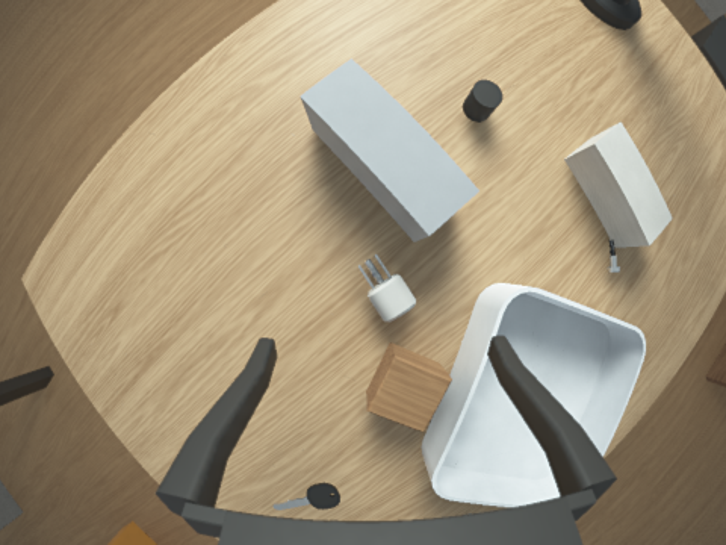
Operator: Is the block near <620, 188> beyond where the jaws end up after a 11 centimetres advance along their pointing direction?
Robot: No
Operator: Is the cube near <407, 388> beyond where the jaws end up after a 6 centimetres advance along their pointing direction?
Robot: No
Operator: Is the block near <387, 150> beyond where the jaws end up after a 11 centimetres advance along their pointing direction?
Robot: No
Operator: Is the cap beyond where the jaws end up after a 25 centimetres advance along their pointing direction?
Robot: No
